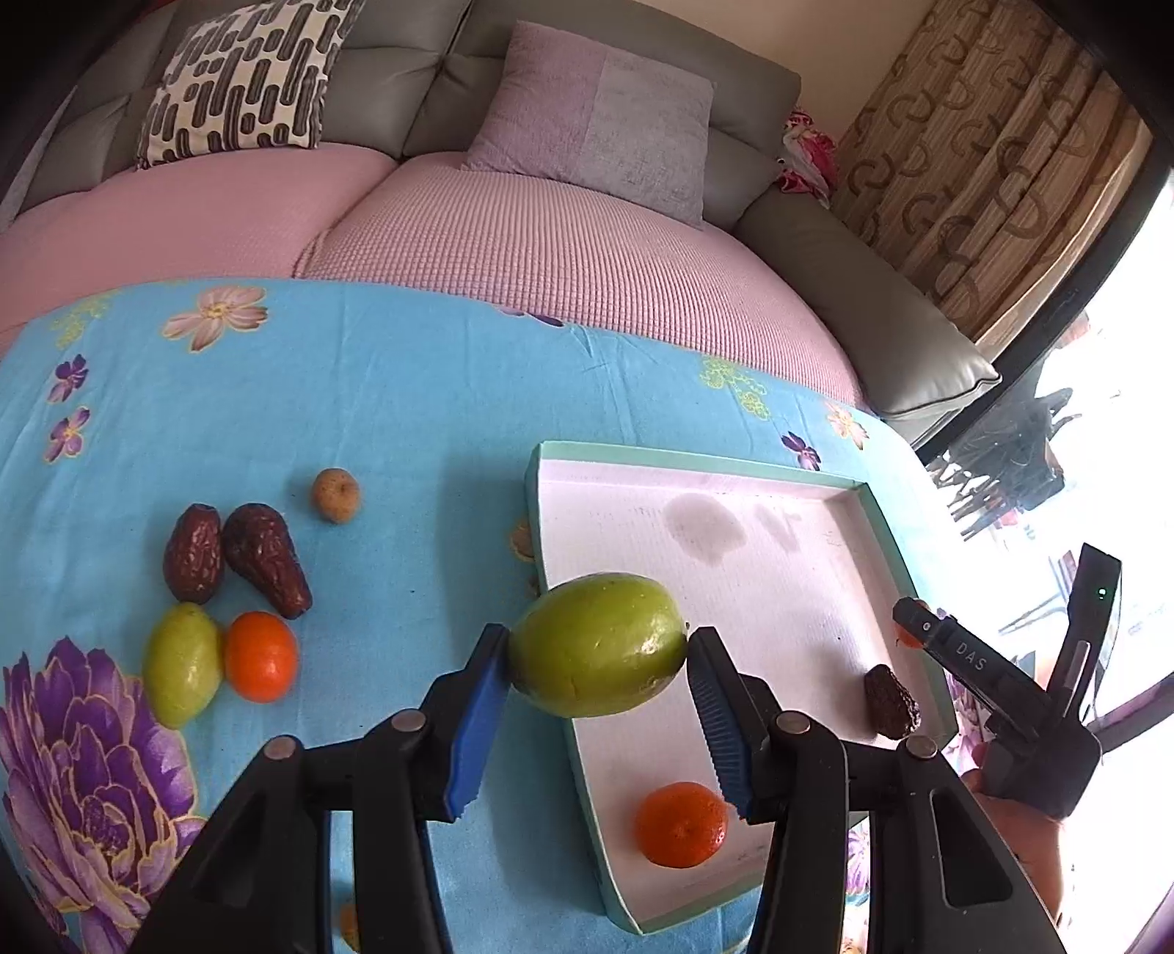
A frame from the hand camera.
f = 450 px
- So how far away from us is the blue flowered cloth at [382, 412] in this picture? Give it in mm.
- ~229 mm
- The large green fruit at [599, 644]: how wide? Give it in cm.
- ~4.5 cm
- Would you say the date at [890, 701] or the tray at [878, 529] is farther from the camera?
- the tray
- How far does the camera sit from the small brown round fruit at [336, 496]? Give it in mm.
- ~179 mm
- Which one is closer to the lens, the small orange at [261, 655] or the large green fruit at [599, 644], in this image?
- the large green fruit
